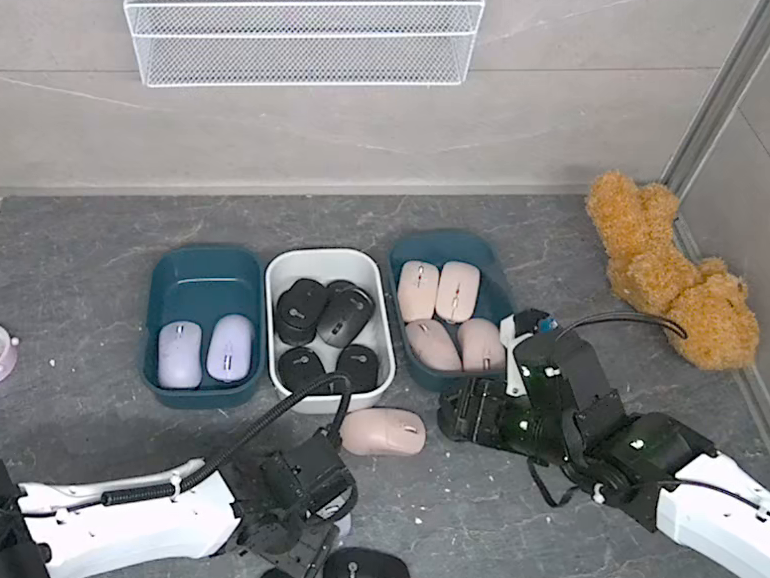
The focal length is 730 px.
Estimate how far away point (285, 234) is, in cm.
117.4
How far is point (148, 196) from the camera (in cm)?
122.7
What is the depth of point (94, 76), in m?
1.09
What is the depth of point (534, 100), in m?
1.13
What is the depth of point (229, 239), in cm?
117.2
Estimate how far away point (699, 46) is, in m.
1.06
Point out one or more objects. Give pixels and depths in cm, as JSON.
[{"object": "pink mouse", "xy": [427, 339], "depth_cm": 100.4}, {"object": "brown teddy bear", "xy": [708, 312], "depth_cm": 96.4}, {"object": "white wire mesh basket", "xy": [199, 27], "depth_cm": 90.2}]
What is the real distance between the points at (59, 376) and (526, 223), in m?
0.77
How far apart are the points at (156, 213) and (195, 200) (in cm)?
6.9
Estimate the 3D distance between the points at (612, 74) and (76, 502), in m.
0.97
